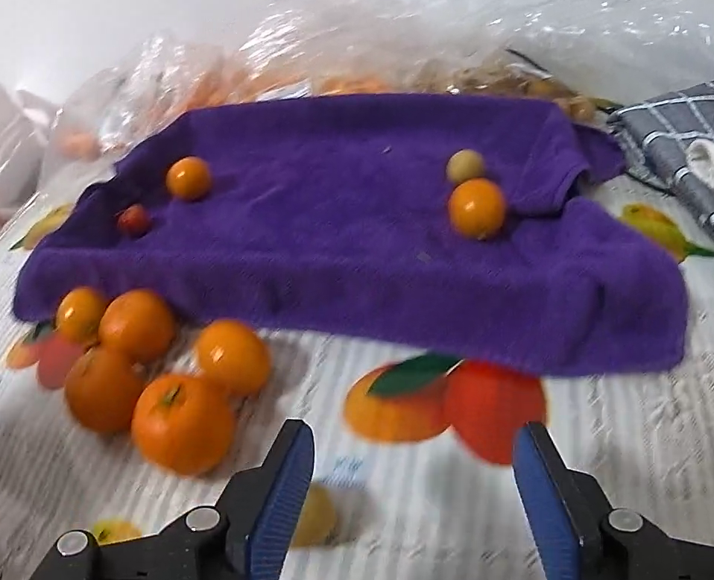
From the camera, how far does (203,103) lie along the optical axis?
0.41 m

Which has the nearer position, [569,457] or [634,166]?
[569,457]

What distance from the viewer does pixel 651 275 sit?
6.53 inches

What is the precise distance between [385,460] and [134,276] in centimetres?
16.4

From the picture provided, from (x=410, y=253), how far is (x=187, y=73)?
0.34 m

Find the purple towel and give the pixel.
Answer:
(330,247)

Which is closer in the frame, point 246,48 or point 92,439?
point 92,439

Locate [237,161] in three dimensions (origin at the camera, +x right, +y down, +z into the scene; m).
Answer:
(-0.100, -0.105, 0.360)

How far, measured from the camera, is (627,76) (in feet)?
1.04

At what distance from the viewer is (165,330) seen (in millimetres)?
219

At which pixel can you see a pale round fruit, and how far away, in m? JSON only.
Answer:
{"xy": [466, 165], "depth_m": 0.272}

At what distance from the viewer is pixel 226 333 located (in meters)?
0.19

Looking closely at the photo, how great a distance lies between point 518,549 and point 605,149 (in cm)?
28.3

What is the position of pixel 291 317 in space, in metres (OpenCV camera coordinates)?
(-0.031, 0.013, 0.217)

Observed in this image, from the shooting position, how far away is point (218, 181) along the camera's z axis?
13.35 inches

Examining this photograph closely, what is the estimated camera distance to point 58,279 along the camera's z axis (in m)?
0.25

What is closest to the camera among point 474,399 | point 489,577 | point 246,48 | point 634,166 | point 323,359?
point 489,577

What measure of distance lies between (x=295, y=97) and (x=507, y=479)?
0.36 m

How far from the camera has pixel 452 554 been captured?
0.14 m

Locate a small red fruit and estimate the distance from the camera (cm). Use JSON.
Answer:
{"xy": [134, 219], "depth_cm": 29.5}
